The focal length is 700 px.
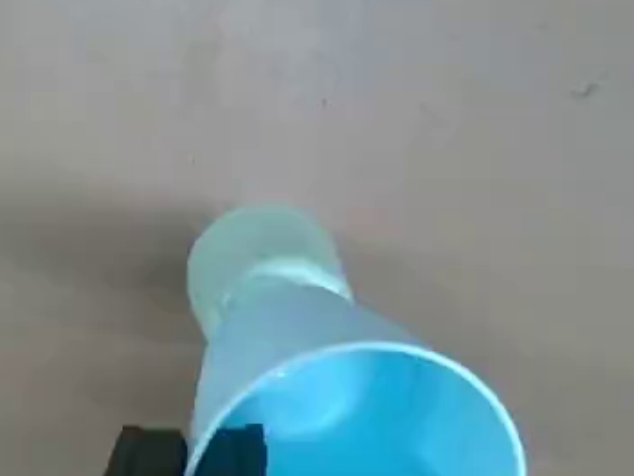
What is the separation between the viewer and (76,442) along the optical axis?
0.33m

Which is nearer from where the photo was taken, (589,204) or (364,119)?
(364,119)

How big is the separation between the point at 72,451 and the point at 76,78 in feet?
0.60

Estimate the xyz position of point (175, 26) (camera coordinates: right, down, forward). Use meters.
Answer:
(-0.064, -0.095, 0.309)

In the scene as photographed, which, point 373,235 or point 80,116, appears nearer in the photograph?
point 80,116

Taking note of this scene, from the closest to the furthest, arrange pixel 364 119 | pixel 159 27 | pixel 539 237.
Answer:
1. pixel 159 27
2. pixel 364 119
3. pixel 539 237

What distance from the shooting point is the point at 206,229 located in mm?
327

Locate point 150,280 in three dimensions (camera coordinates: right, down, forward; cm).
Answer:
(-8.0, 2.0, 32.7)

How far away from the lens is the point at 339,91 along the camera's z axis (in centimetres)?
32.8

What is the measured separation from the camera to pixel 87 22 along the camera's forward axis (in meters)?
0.30

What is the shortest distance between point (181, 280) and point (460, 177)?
143 millimetres

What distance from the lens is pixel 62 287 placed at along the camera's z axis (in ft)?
1.05

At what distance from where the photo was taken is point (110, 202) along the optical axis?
1.041ft

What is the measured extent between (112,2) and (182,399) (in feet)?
0.62

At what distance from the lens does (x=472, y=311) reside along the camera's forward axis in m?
0.36

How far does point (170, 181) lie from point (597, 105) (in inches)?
8.18

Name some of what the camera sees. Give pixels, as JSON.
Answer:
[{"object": "green cup", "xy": [258, 253]}, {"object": "blue cup", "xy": [364, 428]}]

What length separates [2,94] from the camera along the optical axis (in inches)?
11.82
